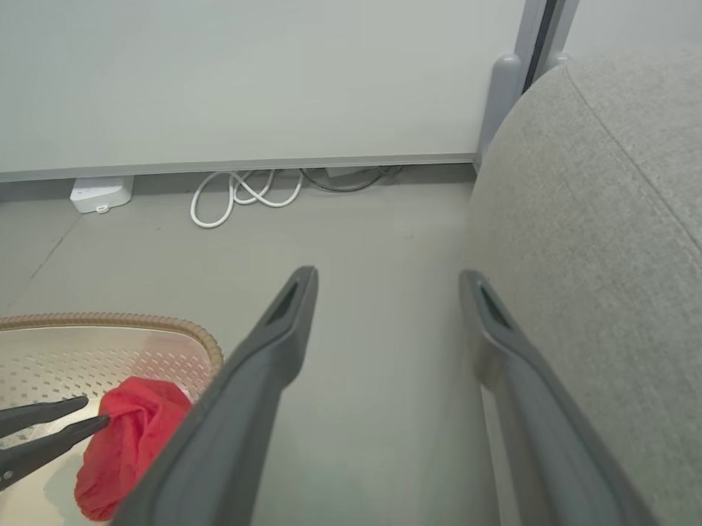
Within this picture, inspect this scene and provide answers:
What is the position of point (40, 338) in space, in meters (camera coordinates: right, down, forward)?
(-0.294, 0.072, 0.360)

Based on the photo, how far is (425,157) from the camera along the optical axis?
0.618m

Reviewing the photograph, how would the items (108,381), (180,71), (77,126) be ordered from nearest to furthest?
1. (108,381)
2. (180,71)
3. (77,126)

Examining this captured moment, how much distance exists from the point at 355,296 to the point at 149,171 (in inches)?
17.05

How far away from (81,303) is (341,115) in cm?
48.0

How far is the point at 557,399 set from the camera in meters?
0.062

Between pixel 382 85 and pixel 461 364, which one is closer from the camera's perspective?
pixel 461 364

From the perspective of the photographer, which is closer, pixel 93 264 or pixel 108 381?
pixel 108 381

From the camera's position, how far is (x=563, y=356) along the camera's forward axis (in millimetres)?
164

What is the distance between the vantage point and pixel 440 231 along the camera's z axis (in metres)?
0.604

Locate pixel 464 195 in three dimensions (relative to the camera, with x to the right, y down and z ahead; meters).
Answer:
(0.215, -0.129, 0.658)

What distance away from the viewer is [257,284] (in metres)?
0.556

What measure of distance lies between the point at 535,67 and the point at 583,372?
1.677ft

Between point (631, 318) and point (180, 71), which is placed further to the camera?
point (180, 71)

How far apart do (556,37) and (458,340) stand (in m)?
0.444

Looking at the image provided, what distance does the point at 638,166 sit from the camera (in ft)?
0.508

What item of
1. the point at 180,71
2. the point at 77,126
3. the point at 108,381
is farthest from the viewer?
the point at 77,126

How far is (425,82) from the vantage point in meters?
0.517

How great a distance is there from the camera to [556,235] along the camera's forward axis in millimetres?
186

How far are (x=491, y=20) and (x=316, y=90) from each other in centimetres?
26.1

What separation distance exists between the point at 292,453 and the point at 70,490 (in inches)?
8.97

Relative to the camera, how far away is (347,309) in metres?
0.514

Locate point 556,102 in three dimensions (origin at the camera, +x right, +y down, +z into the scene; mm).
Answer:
(139, -110, 225)
